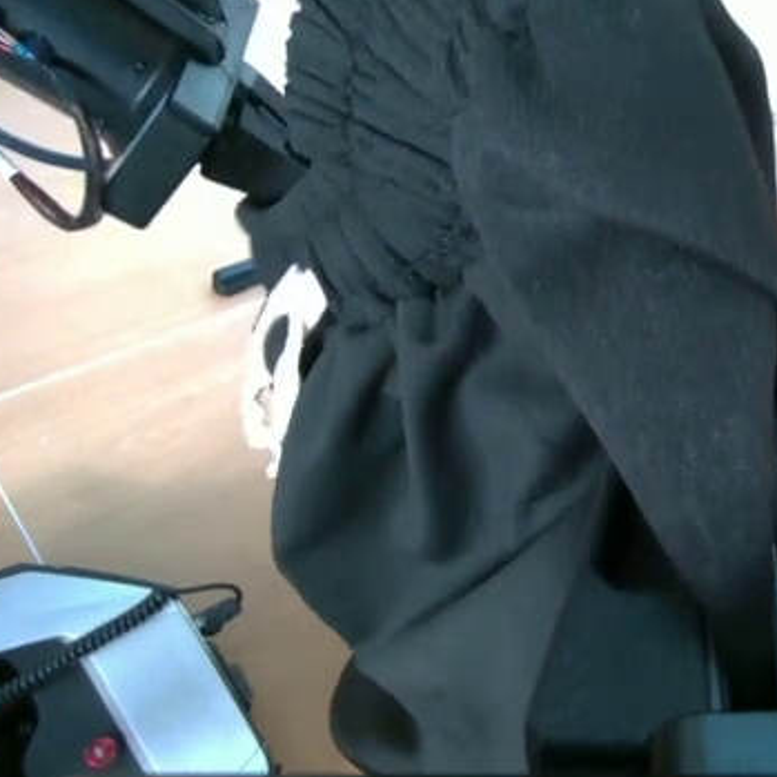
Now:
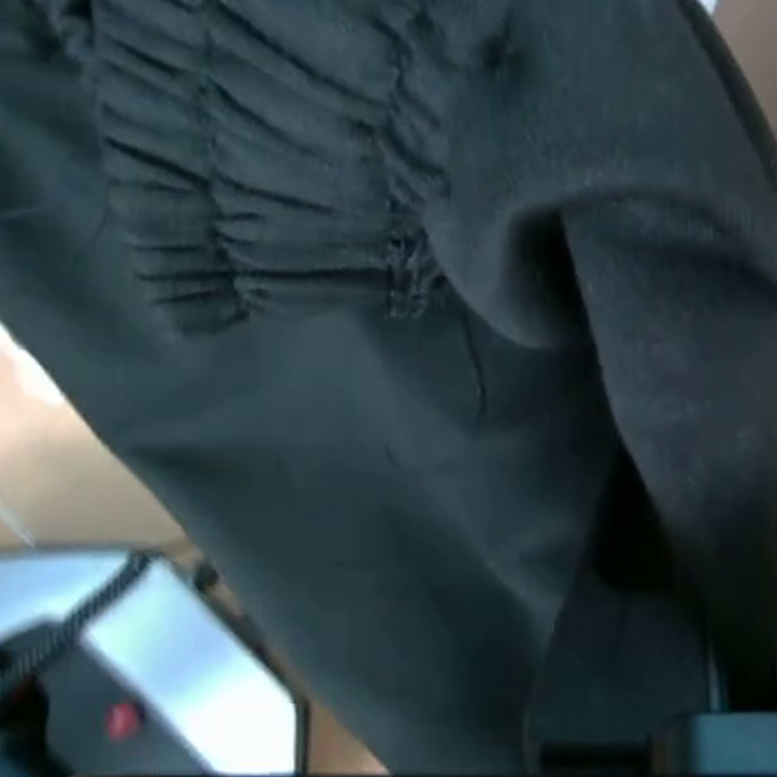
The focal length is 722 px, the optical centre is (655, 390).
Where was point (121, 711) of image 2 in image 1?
[103, 743]
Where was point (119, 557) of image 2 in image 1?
[142, 590]
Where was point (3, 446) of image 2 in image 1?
[42, 470]
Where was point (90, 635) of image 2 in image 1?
[92, 663]
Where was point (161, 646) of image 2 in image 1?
[156, 686]
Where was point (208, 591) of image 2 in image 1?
[211, 639]
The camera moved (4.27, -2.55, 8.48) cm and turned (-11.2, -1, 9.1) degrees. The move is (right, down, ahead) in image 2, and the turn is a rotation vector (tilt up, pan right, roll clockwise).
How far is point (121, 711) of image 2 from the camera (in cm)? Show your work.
Match in image 1: (103, 743)
Lens distortion: too large to triangulate
Depth by eye ≈ 73.5 cm
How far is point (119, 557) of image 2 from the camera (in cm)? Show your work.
Match in image 1: (142, 590)
Lens distortion: too large to triangulate
Depth by eye ≈ 76.5 cm
